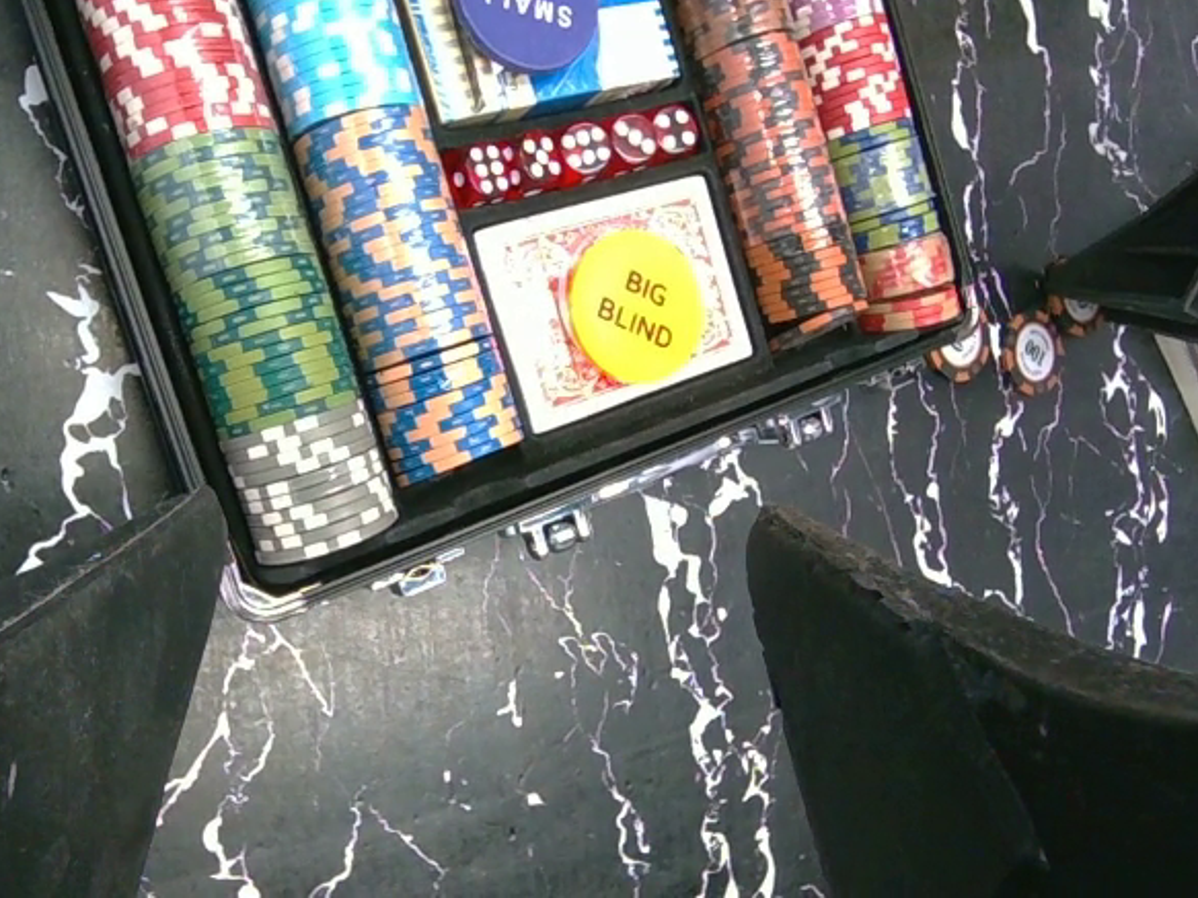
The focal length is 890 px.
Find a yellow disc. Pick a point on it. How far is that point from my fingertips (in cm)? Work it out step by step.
Where the fingertips would meet: at (477, 519), depth ≈ 14.9 cm
Yellow disc: at (633, 305), depth ≈ 27.9 cm
Ahead = object depth - fingertip depth = 27.9 - 14.9 = 13.0 cm
Right of the fingertips ≈ 4.7 cm
Down from the fingertips ≈ -5.2 cm
Straight-line distance = √(ahead² + right² + down²) = √(13.0² + 4.7² + (-5.2)²) = 14.8 cm
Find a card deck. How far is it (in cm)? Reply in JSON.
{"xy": [520, 352], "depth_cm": 27.4}
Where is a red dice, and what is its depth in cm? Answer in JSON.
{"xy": [570, 146], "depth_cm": 28.2}
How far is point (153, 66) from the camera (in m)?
0.215
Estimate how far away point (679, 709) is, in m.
0.330
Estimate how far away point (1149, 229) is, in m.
0.372
